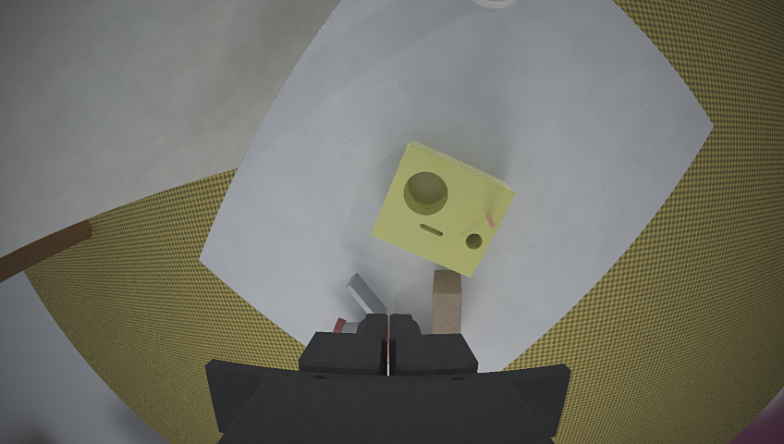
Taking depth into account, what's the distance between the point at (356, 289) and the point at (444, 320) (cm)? 13.9 cm
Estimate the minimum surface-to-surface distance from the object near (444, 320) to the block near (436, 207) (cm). 2.6 cm
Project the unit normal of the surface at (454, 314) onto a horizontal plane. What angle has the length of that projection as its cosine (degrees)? 90°
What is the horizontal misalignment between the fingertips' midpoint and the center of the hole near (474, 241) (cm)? 8.1 cm
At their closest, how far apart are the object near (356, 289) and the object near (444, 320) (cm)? 7.9 cm
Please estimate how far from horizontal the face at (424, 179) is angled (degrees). 0°
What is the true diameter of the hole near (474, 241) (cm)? 2.1 cm
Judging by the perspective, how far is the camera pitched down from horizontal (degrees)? 70°
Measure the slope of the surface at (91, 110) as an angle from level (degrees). 90°
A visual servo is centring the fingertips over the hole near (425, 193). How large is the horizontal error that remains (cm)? 0.4 cm
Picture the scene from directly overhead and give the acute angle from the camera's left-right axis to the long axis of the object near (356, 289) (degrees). 53°
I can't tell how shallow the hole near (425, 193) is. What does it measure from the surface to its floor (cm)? 5.6 cm
